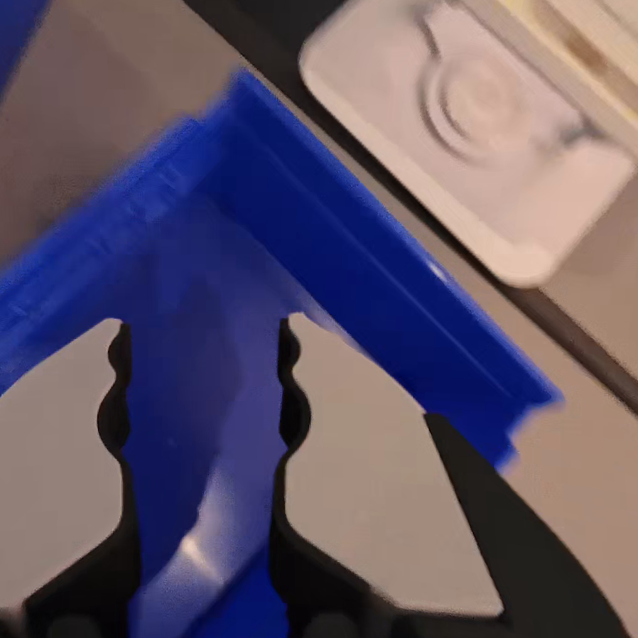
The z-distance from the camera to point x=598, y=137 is 389 mm.
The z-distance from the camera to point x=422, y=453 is 90 mm.
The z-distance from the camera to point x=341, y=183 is 243 mm.
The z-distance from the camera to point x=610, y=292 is 413 mm.
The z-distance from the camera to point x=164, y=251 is 306 mm.
